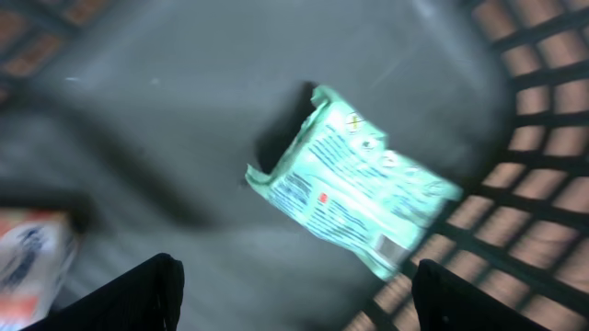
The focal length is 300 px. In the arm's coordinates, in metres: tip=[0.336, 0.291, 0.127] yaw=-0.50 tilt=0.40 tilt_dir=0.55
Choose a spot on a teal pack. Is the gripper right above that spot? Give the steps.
Teal pack: at (351, 188)
Where the gripper would land: (262, 201)
Error right in the picture ≈ 0.048 m
Error up in the picture ≈ 0.012 m
Picture right, in the arm's axes = (cos(yaw), sin(yaw)) = (cos(-0.50), sin(-0.50)) = (0.878, -0.479)
Picture up, in the arm's axes = (-sin(yaw), cos(yaw)) = (0.479, 0.878)
Move = error right × picture right + error up × picture up = 0.048 × (0.878, -0.479) + 0.012 × (0.479, 0.878) = (0.048, -0.012) m
Target = tip + move = (0.336, 0.291) + (0.048, -0.012) = (0.384, 0.279) m
Length of the move = √(0.048² + (-0.012)²) = 0.049 m
Lined up (within 0.02 m)? 0.049 ≥ 0.02, so no
